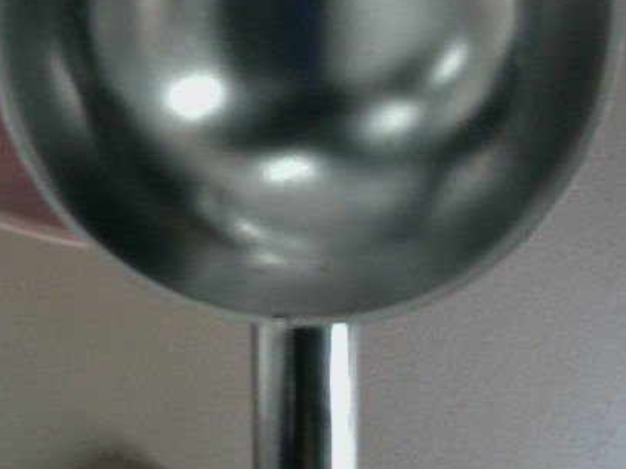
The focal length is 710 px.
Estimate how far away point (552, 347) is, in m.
0.263
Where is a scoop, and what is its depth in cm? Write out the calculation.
Position in the image: (301, 10)
Opposite edges: (14, 141), (586, 141)
Apparent size = 586 - 14 = 572 px
Actual size ≈ 9.6 cm
Distance = focal length × actual size / apparent size = 710 × 9.6 / 572 = 11.9 cm
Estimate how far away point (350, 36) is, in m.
0.125
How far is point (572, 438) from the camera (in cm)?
27.1
